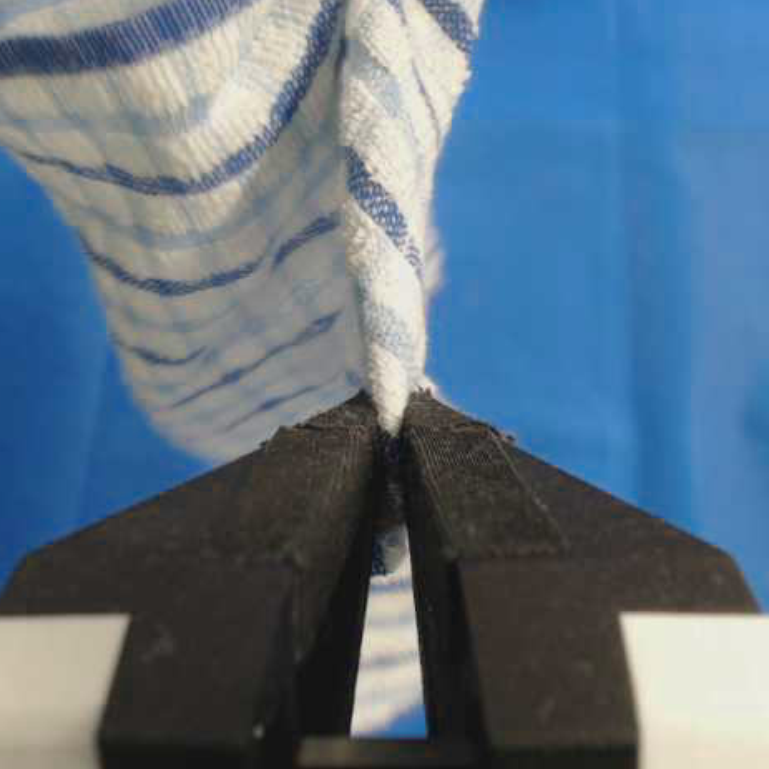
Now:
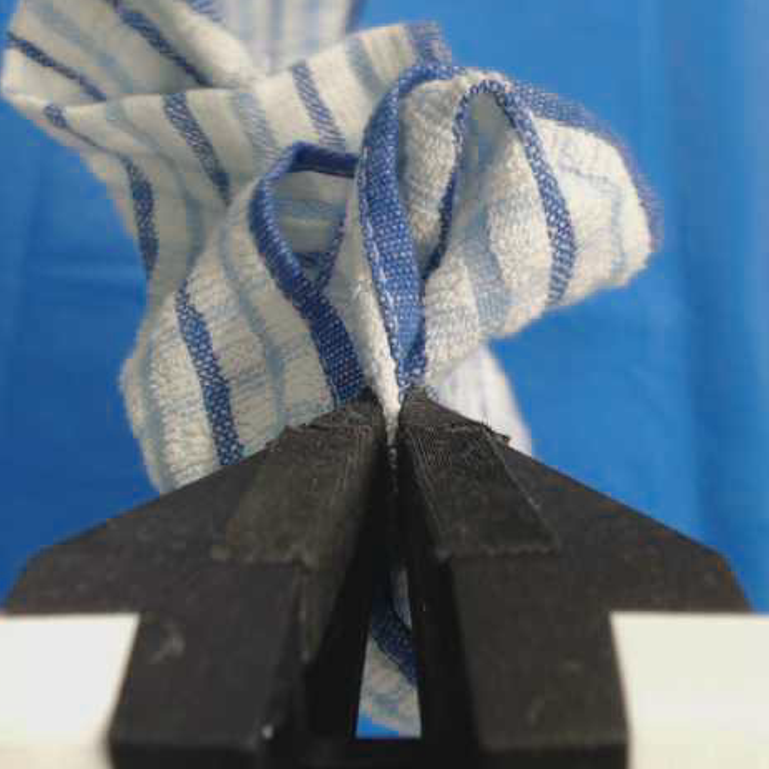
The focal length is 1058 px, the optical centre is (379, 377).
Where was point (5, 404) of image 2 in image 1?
[80, 505]
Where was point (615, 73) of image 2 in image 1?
[578, 258]
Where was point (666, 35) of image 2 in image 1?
[619, 230]
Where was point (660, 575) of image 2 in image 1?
on the gripper
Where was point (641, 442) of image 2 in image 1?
hidden
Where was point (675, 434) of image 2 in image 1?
hidden
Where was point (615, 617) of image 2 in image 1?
on the gripper
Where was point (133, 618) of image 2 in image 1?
on the gripper
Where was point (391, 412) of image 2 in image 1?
moved
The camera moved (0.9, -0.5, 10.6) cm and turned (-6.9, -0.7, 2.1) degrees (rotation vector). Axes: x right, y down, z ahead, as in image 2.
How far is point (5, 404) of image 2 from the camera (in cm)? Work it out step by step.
Match in image 1: (80, 505)
Lens distortion: small
With the camera's turn undone = (80, 505) rotated by (6.9, 0.7, -2.1) degrees = (99, 387)
Disparity in x = 99 - 5 = 94 px
Pixels from centre = 99 - 379 = -280 px
Depth = (focal length * move right - pixels from centre * move ahead) / disparity = (1058 * 0.9 - (-280) * 10.6) / 94 = (952.2 - (-2968)) / 94 = 3920.2 / 94 = 41.7 cm
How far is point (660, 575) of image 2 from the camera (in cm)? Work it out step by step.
Match in image 1: it moves with the camera, so can't triangulate
Depth ≈ 8.9 cm
